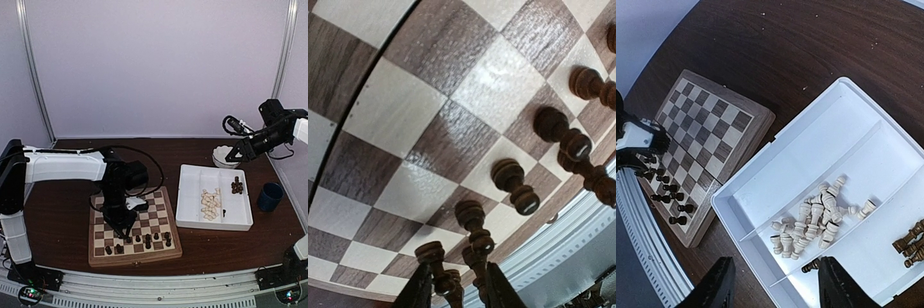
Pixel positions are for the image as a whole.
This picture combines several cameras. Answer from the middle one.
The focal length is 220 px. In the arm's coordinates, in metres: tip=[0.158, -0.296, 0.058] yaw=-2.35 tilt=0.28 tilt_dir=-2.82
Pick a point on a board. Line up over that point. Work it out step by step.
Board: pixel (393, 109)
Spot straight below the gripper: (446, 228)
Error right in the image ≈ -0.018 m
Error up in the image ≈ 0.071 m
Image right, in the arm's axes = (cos(yaw), sin(yaw)) = (cos(-2.35), sin(-2.35)) = (-0.703, -0.711)
Image up, in the arm's axes = (-sin(yaw), cos(yaw)) = (0.711, -0.703)
Move = error right × image right + error up × image up = -0.018 × (-0.703, -0.711) + 0.071 × (0.711, -0.703) = (0.063, -0.037) m
Target = tip + move = (0.158, -0.296) + (0.063, -0.037) = (0.221, -0.333) m
Distance to move = √(0.063² + (-0.037)²) = 0.073 m
Lined up before moving (within 0.02 m)? 0.073 ≥ 0.02, so no
